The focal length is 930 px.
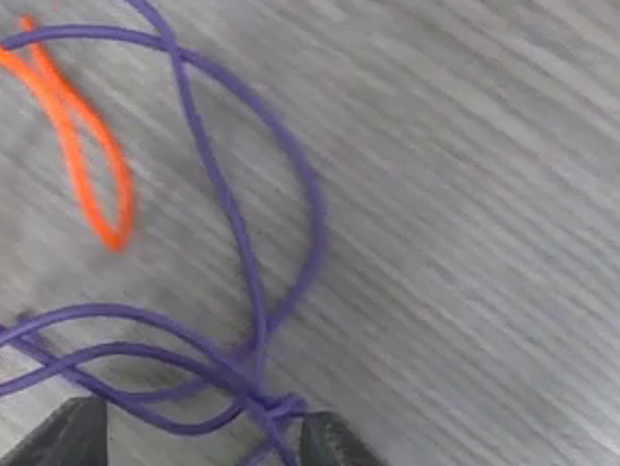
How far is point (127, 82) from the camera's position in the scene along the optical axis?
15.5 cm

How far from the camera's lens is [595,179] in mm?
151

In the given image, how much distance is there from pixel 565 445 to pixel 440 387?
22 mm

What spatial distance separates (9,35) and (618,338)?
0.365 feet

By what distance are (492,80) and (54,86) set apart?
71 millimetres

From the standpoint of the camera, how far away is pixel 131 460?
0.512 ft

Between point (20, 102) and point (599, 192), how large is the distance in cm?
9.5

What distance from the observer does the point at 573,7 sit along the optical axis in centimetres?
15.1

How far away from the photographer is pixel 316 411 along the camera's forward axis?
0.506ft

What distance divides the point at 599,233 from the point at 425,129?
1.25 inches

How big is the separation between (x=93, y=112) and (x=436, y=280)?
63 mm

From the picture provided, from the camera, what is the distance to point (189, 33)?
0.154m

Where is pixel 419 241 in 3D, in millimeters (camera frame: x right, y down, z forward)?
(17, 2, 153)

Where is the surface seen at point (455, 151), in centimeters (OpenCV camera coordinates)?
(2.3, -1.3, 15.2)

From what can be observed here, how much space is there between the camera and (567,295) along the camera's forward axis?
152 mm

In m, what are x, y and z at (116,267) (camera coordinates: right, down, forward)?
(-0.033, 0.006, 0.156)

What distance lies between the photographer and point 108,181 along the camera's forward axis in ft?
0.510

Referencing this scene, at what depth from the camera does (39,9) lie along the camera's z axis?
0.155 m
